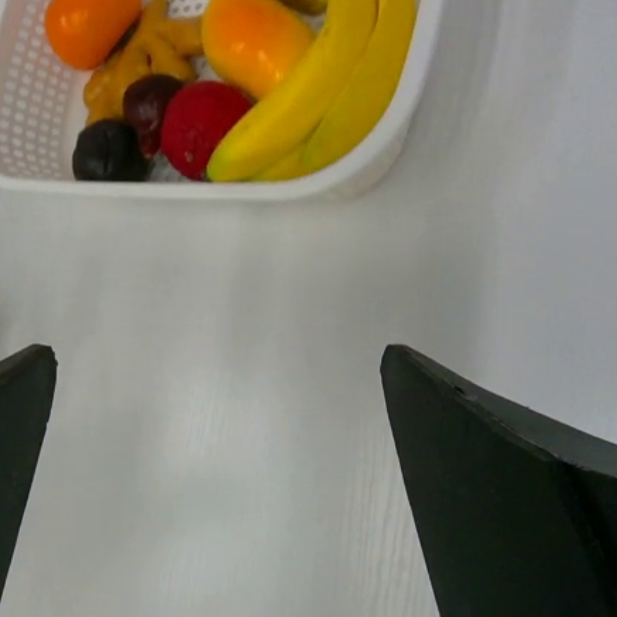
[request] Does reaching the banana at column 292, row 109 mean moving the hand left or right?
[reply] right
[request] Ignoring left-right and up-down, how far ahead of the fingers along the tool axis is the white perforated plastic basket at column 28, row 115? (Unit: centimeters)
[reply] 33.4
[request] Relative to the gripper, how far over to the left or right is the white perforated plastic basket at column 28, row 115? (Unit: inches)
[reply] left 6.6
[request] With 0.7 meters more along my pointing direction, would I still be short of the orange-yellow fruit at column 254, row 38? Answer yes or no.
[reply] No.
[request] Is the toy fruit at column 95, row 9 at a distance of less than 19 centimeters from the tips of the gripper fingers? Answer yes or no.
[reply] No.
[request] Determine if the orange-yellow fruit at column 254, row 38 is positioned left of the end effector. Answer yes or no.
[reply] No.
